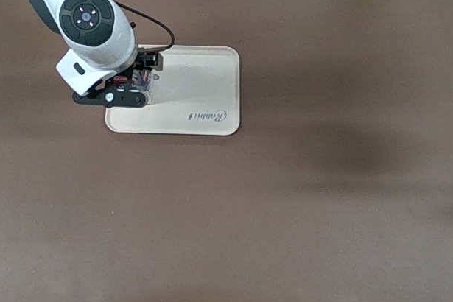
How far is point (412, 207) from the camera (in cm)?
103.6
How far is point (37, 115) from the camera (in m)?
1.129
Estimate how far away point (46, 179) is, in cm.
107.8
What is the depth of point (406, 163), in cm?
107.0
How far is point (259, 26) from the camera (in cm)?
119.2
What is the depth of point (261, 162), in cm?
107.2
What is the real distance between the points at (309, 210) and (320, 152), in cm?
13.4
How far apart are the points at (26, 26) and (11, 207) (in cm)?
44.4
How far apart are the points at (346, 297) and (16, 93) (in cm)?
84.8
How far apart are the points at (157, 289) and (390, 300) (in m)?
0.469
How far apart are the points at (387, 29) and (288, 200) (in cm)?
49.5
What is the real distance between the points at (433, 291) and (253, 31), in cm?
67.7
